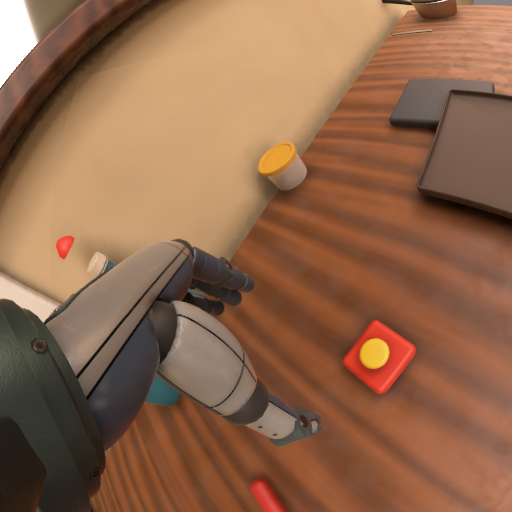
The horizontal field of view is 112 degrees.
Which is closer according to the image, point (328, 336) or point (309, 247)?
point (328, 336)

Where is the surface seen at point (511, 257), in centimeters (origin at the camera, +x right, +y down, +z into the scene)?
(25.7, 0.2, 17.5)

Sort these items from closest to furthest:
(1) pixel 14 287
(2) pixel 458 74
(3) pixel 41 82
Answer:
(3) pixel 41 82 → (1) pixel 14 287 → (2) pixel 458 74

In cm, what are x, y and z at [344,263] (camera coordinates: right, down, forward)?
(10.8, 0.9, 30.8)

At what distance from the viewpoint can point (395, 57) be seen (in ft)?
1.447

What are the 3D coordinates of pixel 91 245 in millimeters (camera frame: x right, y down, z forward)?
(-246, -16, 340)

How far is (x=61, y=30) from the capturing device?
16.4cm

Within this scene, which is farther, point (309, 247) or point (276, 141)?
point (276, 141)

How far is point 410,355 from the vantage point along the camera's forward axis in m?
0.197

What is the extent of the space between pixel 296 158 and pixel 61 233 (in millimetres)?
384

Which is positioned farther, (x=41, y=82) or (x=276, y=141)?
(x=276, y=141)

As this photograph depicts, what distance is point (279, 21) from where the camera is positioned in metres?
0.376

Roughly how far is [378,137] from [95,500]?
3.261 ft

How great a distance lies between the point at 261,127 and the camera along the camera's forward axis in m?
0.444

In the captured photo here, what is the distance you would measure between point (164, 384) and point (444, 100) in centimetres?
62.0

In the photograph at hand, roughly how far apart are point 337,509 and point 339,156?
483 millimetres

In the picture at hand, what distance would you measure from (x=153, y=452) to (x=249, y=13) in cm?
80.4

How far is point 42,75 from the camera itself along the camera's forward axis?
0.178 metres

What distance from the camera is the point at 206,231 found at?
0.451 meters

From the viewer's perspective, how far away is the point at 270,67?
40.8 centimetres

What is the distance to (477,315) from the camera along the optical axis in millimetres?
181

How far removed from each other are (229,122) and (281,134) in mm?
117

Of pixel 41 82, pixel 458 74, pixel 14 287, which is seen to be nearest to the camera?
pixel 41 82
